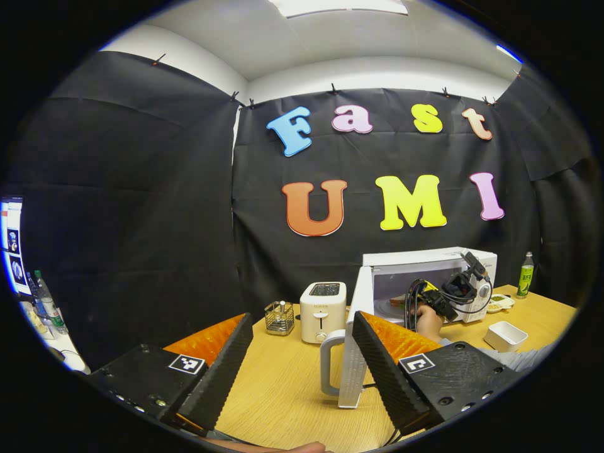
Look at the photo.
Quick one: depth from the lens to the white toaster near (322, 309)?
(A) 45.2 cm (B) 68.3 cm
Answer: A
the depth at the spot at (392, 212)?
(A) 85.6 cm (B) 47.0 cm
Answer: A
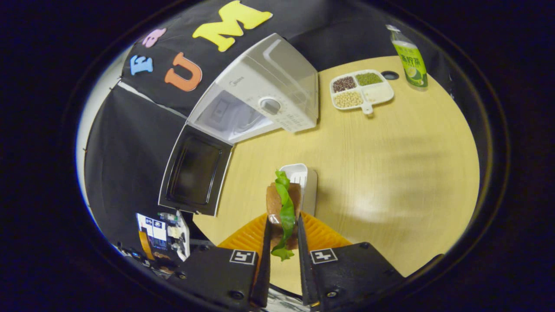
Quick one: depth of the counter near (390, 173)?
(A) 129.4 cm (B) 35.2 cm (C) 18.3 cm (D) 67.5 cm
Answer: C
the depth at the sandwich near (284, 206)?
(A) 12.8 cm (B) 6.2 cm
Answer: A
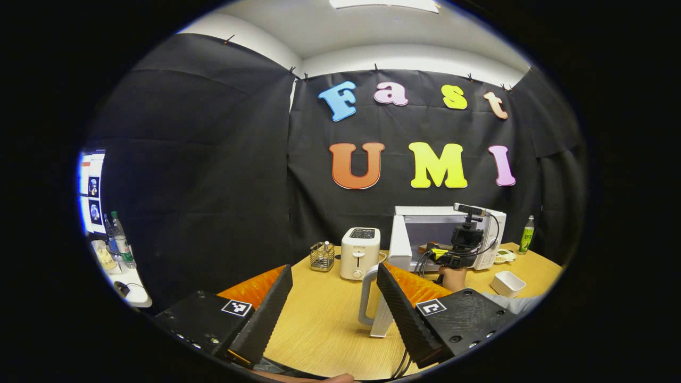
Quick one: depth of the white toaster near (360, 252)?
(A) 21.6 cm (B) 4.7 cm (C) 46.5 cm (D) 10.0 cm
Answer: C
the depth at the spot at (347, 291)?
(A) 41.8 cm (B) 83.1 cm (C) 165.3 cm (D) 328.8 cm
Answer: A
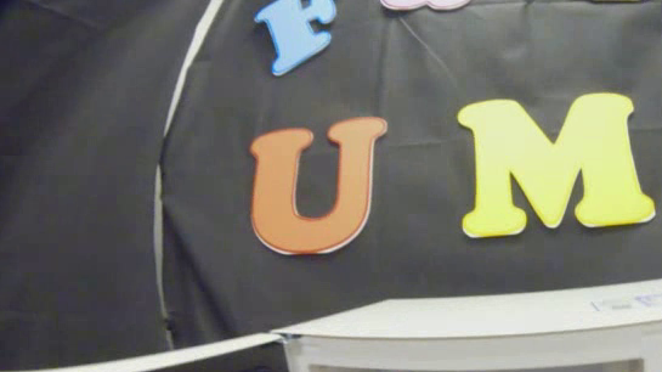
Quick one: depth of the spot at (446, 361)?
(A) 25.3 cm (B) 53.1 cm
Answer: A
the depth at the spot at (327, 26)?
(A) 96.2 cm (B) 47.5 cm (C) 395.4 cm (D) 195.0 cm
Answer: A
